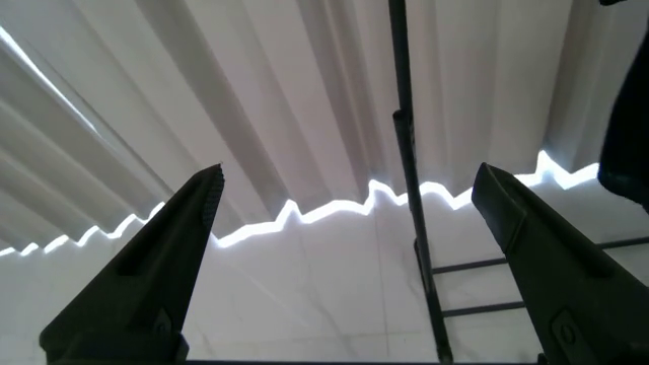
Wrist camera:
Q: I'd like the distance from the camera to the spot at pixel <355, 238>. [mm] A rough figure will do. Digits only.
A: 1212
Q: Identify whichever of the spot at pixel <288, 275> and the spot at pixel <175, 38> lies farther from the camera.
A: spot at pixel <288, 275>
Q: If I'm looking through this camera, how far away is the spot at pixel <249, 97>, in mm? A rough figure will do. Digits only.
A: 950
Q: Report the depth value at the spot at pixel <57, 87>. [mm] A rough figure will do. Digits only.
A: 955
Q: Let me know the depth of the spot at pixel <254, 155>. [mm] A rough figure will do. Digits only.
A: 1125
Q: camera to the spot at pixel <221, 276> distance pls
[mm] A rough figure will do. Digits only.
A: 1271
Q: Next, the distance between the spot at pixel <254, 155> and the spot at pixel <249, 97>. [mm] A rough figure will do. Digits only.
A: 234
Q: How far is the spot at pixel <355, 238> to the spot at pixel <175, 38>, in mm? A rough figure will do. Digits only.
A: 849
